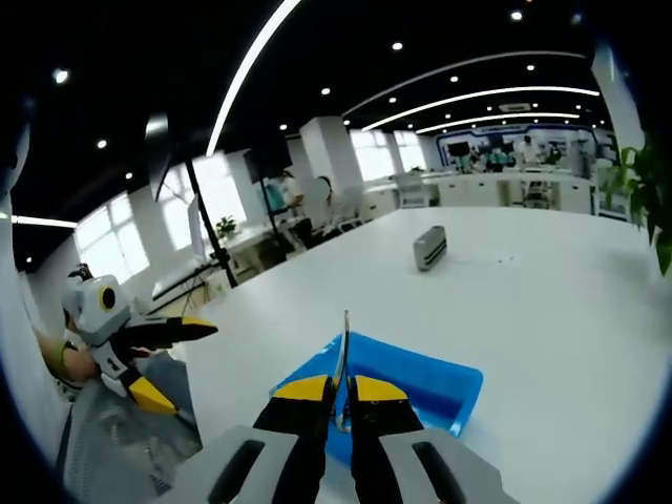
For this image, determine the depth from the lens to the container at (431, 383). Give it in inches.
The depth is 7.1 inches.
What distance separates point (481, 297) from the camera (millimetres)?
Maybe 304 millimetres.
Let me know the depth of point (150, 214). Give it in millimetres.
The depth is 2800 millimetres.
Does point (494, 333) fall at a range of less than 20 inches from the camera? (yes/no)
yes
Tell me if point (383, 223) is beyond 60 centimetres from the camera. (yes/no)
yes
